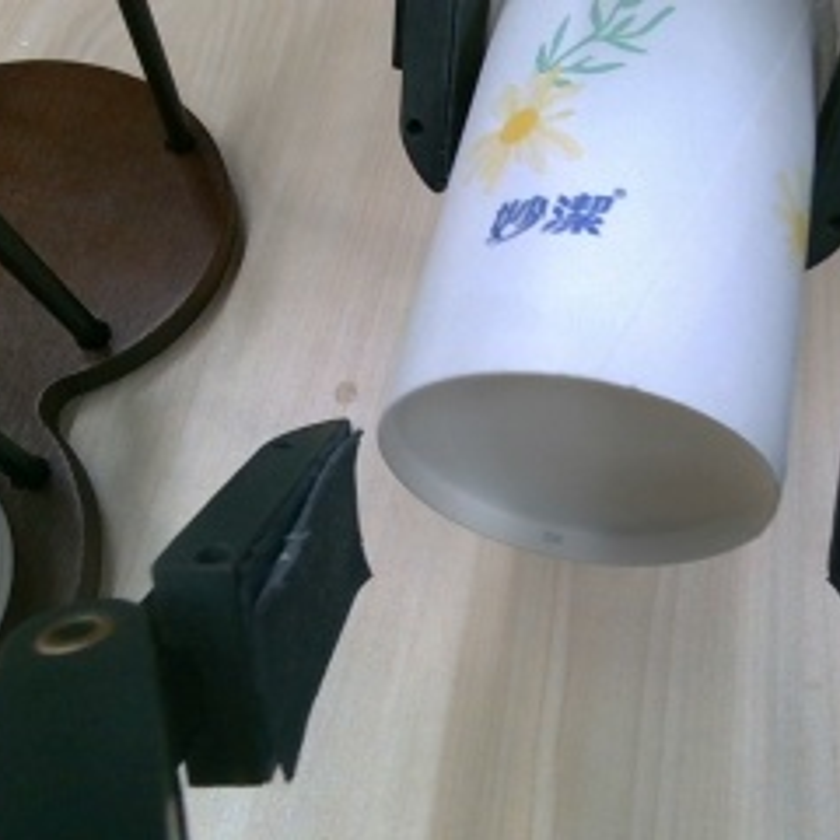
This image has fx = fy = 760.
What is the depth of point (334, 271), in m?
0.219
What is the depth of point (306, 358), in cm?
20.8
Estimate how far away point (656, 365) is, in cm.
8.2
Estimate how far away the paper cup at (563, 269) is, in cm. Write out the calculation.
True span ≈ 4.6 cm
Edge pixels: (432, 258), (795, 290)
Span in pixels = √((795 - 432)² + (290 - 258)²) = 364 px
Distance from the camera = focal length × true span / span in pixels = 760 × 4.6 / 364 = 9.6 cm
